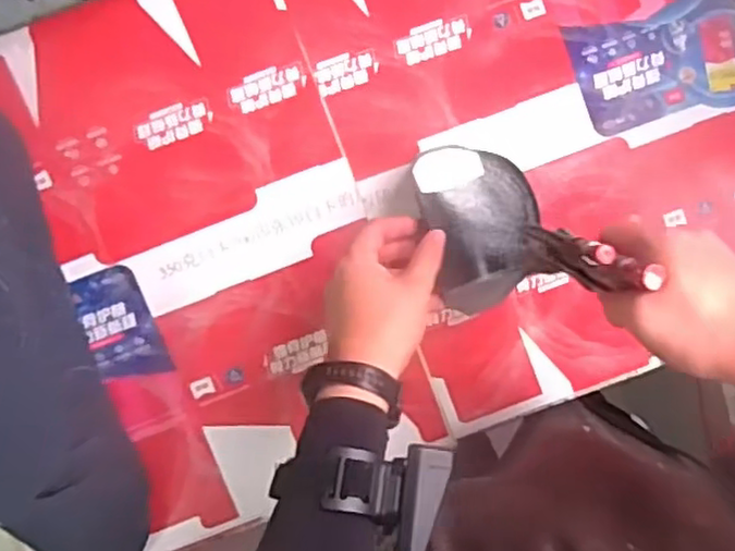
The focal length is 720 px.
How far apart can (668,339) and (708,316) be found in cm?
2.5

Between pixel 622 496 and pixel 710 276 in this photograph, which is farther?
pixel 622 496

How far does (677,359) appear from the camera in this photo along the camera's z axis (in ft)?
1.254

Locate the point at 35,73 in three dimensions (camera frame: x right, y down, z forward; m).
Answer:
(-0.276, -0.172, 0.646)

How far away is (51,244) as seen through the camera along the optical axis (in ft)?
2.137

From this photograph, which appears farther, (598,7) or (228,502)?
(228,502)

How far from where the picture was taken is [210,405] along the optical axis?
67.7 centimetres

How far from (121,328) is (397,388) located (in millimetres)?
302

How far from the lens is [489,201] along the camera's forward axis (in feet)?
2.006

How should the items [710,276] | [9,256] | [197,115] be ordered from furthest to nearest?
[197,115] > [9,256] > [710,276]

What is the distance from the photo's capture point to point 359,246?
20.88 inches

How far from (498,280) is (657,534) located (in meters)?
0.238

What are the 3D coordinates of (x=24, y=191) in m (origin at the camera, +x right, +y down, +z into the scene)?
(-0.270, -0.069, 0.619)

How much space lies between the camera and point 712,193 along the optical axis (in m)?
0.607

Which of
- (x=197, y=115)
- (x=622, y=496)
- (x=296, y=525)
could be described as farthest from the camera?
(x=197, y=115)

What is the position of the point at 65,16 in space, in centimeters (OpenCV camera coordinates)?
(-25.3, -22.1, 64.2)

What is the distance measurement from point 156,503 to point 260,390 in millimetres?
136

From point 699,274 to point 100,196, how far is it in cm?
49.3

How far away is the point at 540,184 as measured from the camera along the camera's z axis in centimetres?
61.3

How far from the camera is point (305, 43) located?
61.7 centimetres

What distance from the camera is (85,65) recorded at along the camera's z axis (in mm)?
642
